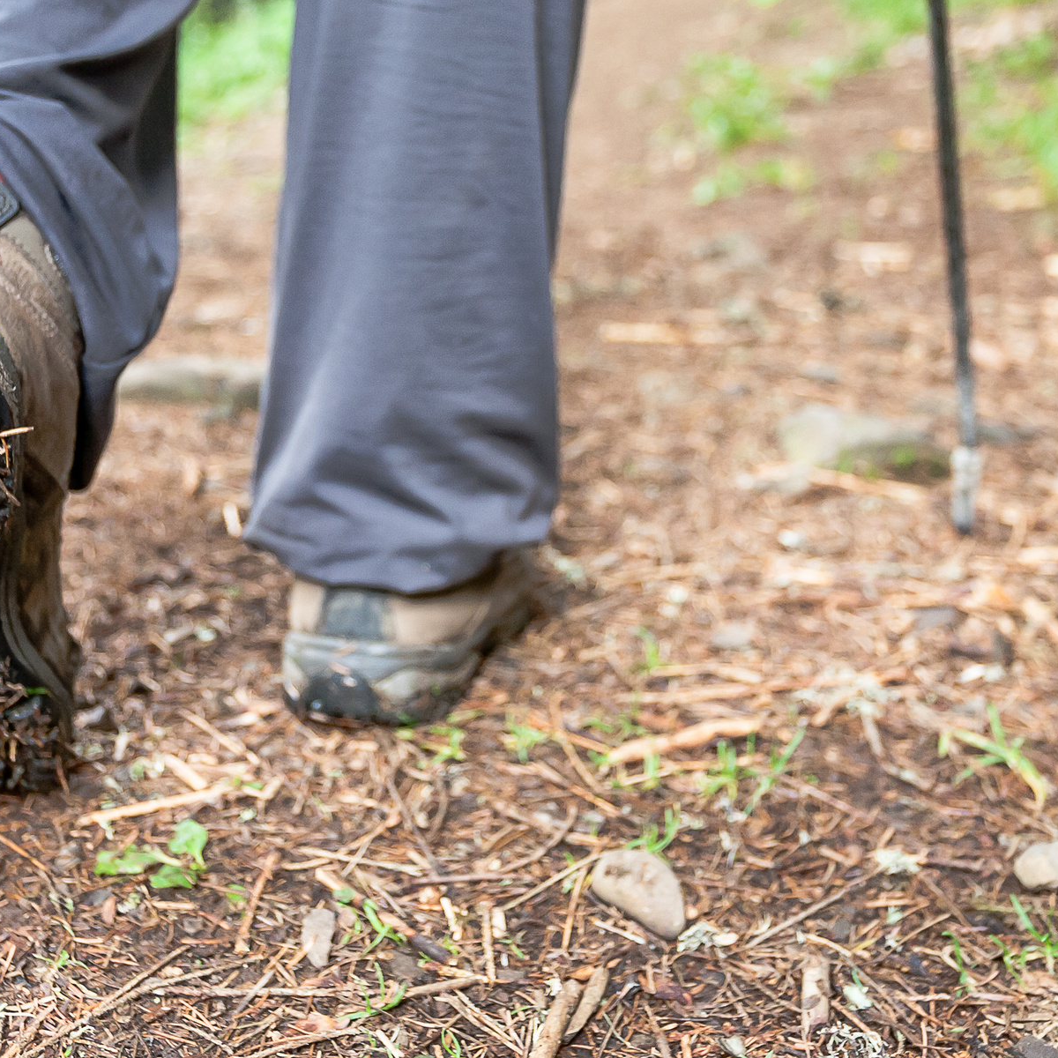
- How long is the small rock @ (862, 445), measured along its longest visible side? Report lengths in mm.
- 103 mm
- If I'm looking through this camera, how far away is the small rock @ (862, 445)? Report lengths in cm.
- 91 cm
